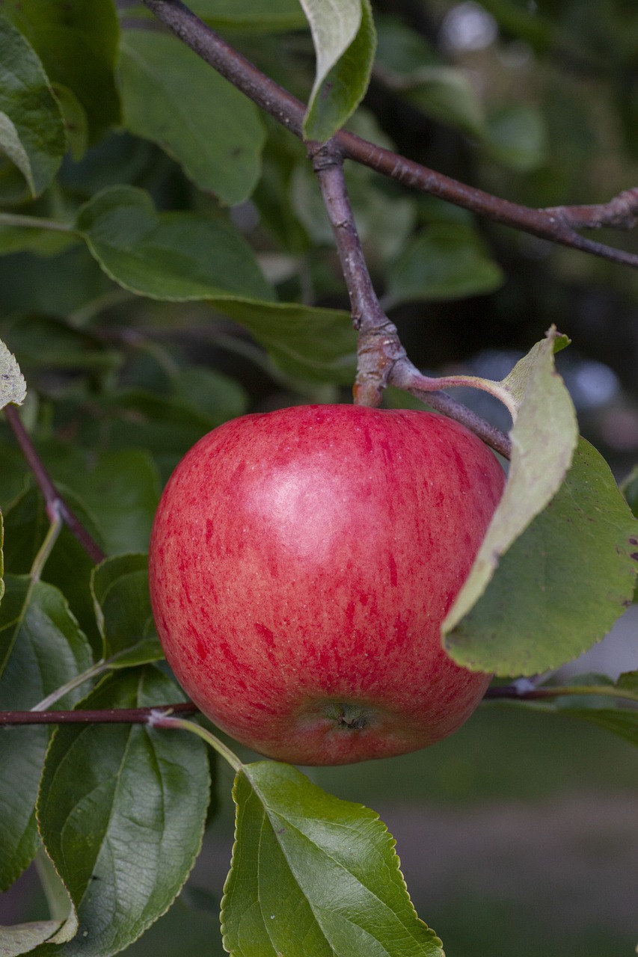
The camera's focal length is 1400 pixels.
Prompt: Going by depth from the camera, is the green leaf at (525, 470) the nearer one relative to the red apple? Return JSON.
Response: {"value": true}

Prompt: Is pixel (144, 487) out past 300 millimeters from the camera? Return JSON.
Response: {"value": true}

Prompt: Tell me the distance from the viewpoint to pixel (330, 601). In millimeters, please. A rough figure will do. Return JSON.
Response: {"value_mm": 309}

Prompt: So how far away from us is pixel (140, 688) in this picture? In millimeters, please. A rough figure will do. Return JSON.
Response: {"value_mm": 369}

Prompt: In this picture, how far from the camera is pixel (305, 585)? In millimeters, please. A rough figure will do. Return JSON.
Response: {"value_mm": 310}

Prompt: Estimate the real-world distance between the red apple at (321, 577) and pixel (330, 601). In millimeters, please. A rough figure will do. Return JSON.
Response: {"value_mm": 6}

